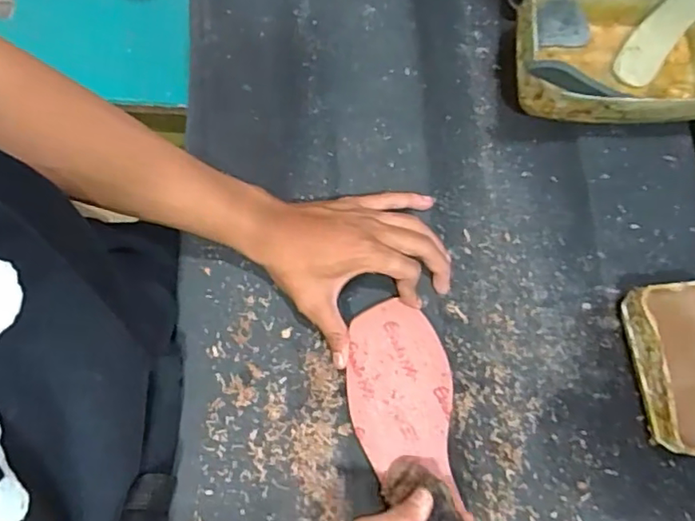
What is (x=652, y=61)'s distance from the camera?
1.739 ft

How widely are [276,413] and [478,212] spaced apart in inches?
10.09

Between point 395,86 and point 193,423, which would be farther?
point 395,86

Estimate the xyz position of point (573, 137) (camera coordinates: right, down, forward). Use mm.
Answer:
(206, -113, 534)

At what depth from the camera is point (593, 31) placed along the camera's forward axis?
1.782ft

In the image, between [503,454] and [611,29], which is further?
[611,29]

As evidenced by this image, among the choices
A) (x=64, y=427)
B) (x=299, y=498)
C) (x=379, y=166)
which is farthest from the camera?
(x=379, y=166)

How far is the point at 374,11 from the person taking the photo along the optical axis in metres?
0.556

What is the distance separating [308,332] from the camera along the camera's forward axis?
494 mm

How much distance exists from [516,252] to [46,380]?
0.398 meters

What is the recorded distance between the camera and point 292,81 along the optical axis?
54.6 cm

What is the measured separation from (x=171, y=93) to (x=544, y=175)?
0.549 m

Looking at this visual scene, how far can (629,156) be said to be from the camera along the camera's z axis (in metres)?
0.525

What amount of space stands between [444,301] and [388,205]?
9.5 centimetres

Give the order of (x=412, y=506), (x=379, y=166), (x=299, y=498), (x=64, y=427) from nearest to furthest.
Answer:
(x=64, y=427)
(x=412, y=506)
(x=299, y=498)
(x=379, y=166)

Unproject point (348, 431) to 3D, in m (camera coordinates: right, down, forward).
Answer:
(0.001, 0.138, 0.474)

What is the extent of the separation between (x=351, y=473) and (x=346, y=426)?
0.036 metres

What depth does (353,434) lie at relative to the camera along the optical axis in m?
0.469

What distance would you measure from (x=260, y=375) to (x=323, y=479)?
9.6 centimetres

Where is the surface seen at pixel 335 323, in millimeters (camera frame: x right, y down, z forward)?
(-10, 51, 472)

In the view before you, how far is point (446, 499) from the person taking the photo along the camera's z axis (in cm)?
40.5

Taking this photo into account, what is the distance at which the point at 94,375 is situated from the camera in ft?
1.004
